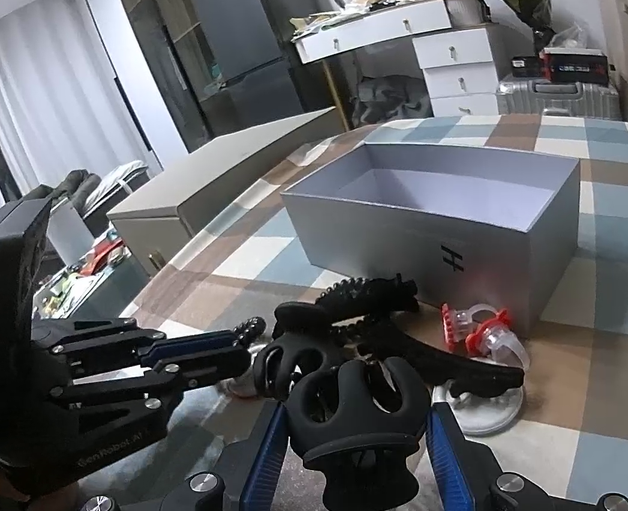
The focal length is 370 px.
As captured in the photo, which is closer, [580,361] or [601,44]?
[580,361]

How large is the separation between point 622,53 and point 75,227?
208.1cm

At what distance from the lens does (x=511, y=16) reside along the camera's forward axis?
137.9cm

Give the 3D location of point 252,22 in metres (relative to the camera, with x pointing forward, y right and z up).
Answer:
(1.731, -0.370, 1.293)

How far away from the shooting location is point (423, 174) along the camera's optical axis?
0.270 meters

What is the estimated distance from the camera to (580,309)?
0.537ft

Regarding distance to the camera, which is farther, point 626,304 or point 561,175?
point 561,175

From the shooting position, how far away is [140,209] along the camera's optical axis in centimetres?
57.5

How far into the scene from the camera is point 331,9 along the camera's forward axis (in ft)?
6.332

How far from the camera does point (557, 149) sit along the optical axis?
0.338 meters

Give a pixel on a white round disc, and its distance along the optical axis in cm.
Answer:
[486, 409], 13.8 cm

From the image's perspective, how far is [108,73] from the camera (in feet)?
8.518

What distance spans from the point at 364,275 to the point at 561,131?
1.179 feet

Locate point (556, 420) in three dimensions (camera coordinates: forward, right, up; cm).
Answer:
(12.1, 10.4, -6.8)

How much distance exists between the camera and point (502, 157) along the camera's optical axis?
0.718 ft

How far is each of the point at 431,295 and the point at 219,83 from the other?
245.4 centimetres

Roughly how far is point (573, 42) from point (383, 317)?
169.0 centimetres

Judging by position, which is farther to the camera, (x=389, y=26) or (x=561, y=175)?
(x=389, y=26)
